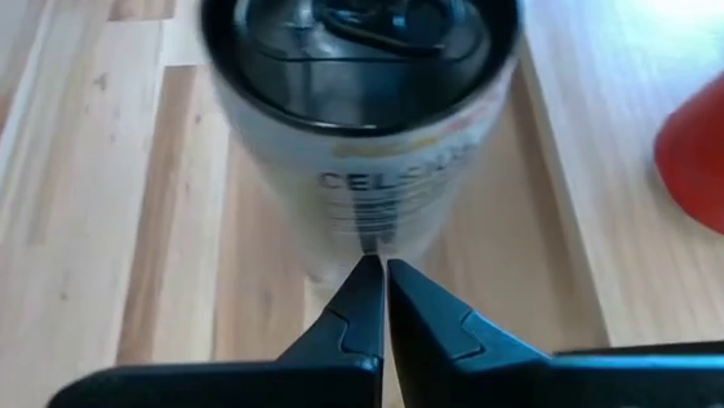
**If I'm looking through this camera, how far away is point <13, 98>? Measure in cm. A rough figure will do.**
25

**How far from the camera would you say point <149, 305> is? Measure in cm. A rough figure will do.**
20

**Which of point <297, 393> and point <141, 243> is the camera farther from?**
point <141, 243>

